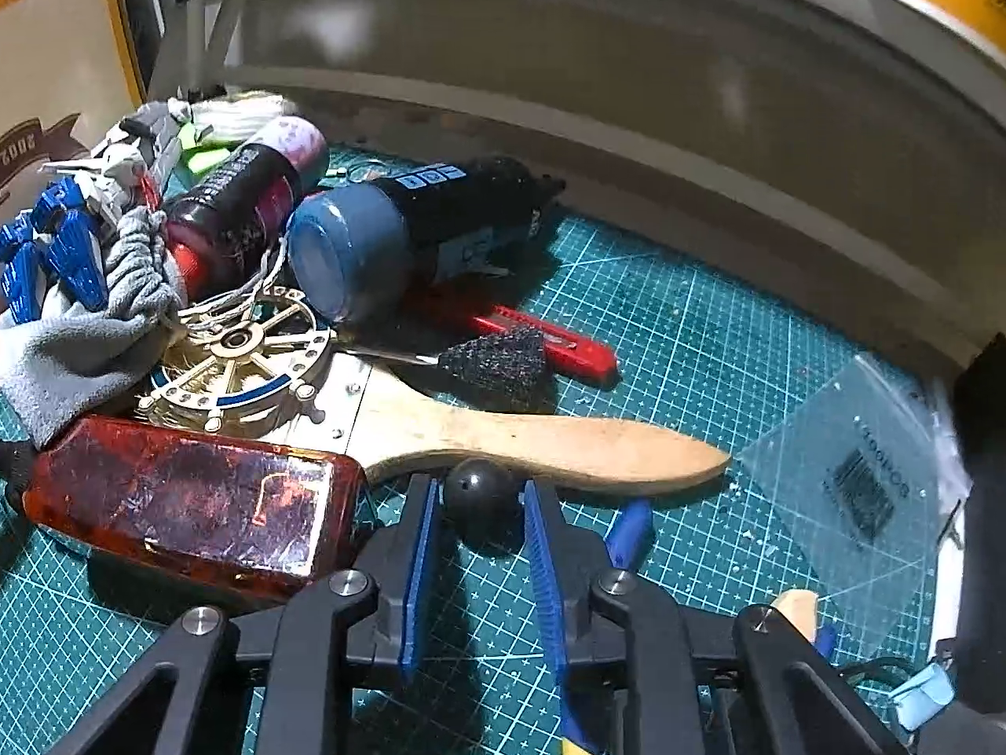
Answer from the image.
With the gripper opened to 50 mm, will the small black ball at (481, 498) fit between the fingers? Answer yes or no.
Yes.
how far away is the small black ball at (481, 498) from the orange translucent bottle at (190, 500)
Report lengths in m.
0.069 m.
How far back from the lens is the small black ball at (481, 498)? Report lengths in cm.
11.7 cm.
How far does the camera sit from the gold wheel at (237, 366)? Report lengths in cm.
13.4 cm.
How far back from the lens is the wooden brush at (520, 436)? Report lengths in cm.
13.2 cm.
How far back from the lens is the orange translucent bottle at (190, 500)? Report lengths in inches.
3.5 in.
